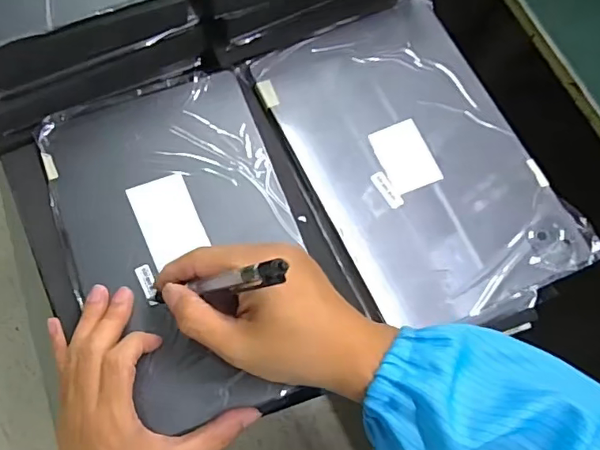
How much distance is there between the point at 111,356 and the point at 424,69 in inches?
13.14

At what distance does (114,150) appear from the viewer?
381 mm

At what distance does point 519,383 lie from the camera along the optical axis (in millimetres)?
305

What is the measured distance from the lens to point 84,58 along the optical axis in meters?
0.363

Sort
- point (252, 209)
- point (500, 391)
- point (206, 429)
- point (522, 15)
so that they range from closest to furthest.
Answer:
point (500, 391), point (206, 429), point (252, 209), point (522, 15)

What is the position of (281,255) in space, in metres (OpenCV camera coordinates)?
(-0.014, 0.019, 0.317)

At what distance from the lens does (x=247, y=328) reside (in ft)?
0.973

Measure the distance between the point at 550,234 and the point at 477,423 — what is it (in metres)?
0.189

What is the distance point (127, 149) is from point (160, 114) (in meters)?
0.039

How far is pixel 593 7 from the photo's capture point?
486 millimetres

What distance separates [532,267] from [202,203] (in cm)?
24.8

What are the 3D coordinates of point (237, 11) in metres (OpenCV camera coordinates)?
(-0.052, -0.162, 0.401)

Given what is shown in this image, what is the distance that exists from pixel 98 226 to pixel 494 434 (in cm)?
28.4

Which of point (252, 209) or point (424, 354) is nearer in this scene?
point (424, 354)

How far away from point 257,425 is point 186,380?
67.4 cm

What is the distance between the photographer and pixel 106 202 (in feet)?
1.203

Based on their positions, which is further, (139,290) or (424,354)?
(139,290)

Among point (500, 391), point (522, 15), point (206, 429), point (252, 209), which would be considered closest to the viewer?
point (500, 391)

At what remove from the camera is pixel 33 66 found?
35.5cm

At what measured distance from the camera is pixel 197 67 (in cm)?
42.2

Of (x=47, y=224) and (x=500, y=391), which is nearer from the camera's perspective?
(x=500, y=391)

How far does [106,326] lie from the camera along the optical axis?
0.322 meters

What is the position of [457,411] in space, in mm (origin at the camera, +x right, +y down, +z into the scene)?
(81, 101, 287)
